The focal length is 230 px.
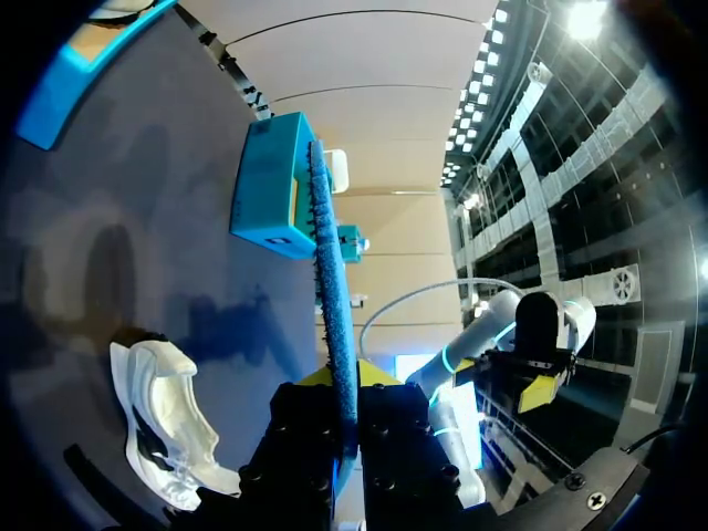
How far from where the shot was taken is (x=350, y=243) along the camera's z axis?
197.2 centimetres

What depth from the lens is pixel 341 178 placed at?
2126 millimetres

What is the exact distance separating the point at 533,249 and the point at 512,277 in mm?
930

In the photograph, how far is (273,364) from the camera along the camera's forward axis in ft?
2.046

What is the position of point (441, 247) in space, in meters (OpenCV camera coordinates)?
(1.023, -0.271, 2.523)

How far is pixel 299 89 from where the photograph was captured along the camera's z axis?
153.9 cm

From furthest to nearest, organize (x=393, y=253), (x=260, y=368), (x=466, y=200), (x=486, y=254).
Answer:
(x=466, y=200)
(x=486, y=254)
(x=393, y=253)
(x=260, y=368)

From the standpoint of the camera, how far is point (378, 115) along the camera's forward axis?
73.56 inches

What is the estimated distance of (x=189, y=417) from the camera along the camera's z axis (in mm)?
201

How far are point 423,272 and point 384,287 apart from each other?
17.77 inches

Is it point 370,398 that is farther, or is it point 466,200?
point 466,200

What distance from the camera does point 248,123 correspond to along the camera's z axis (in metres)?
0.458

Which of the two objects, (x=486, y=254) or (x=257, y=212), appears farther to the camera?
(x=486, y=254)

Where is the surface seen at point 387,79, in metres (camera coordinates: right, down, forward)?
(0.289, -1.556, 1.409)

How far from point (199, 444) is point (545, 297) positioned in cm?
47.3

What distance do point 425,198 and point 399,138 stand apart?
0.892m

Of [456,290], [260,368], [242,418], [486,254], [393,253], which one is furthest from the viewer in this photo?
[486,254]

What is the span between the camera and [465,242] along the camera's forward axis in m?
6.289

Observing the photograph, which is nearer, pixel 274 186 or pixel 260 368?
pixel 274 186

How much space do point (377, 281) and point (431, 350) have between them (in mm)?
904

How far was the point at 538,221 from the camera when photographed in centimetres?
356.3

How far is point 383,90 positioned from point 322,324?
90.35 inches

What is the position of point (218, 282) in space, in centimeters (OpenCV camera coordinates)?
(-26.0, 2.3, 40.3)
